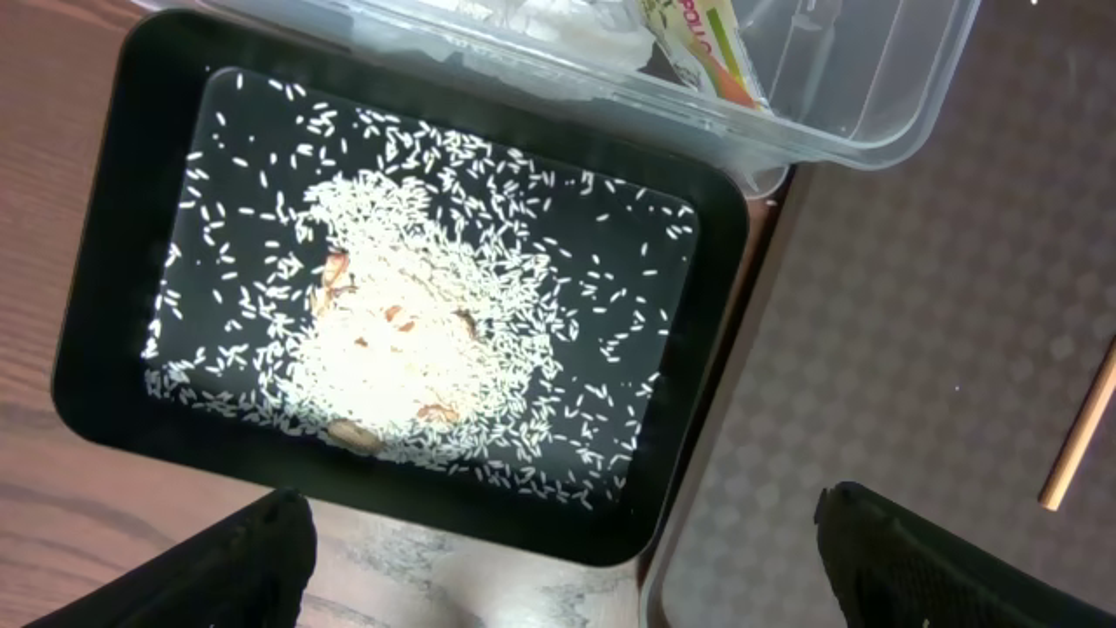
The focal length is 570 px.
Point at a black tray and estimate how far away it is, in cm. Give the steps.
Position in the image: (183, 44)
Opposite edges: (347, 505), (451, 90)
Size in pixels = sqrt((451 - 347)^2 + (505 - 90)^2) = 428 px
Real size: about 19.6 cm
Depth = focal length * real size / size in pixels = 570 * 19.6 / 428 = 26.1 cm
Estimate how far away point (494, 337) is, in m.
0.285
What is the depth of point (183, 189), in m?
0.272
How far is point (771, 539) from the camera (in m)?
0.304
